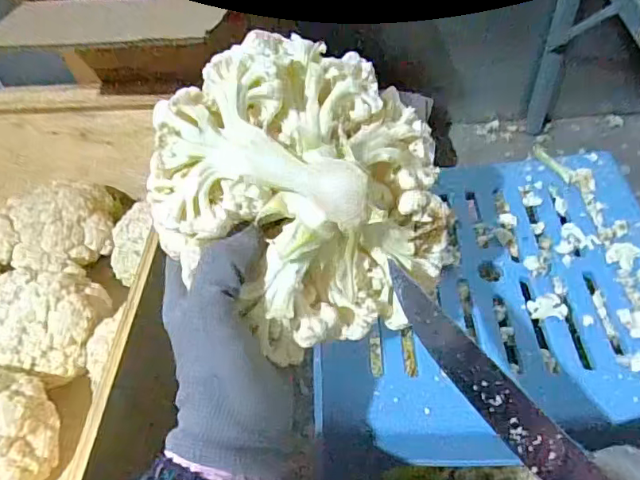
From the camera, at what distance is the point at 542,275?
0.434 m

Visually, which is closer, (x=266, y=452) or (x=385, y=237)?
(x=266, y=452)

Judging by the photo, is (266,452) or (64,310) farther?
(64,310)

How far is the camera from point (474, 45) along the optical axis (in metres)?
1.136

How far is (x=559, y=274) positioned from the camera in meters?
0.435

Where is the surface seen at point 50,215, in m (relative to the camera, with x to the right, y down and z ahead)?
(-0.447, -0.040, 0.865)

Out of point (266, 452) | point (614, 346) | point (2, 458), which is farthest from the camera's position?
point (2, 458)

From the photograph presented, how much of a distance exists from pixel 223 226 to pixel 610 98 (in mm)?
1225

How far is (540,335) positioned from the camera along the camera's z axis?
408 mm

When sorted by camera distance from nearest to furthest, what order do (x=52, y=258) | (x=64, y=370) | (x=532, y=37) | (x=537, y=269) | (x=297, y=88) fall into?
(x=297, y=88)
(x=537, y=269)
(x=64, y=370)
(x=52, y=258)
(x=532, y=37)

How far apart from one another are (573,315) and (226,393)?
0.290m

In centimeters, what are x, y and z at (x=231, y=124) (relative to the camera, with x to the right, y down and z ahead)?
(-4.7, -6.2, 27.9)

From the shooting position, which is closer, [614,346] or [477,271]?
[614,346]

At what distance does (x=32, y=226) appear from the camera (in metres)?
0.870

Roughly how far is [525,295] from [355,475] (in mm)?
442

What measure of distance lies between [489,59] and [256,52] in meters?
0.992

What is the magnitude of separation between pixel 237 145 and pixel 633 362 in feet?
1.043

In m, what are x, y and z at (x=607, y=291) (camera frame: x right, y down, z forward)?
(0.231, 0.041, 0.419)

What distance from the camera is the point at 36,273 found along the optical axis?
31.26 inches

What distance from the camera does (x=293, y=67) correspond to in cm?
30.5

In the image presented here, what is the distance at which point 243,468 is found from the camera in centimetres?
25.9

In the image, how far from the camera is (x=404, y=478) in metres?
0.738

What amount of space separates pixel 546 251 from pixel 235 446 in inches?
12.53
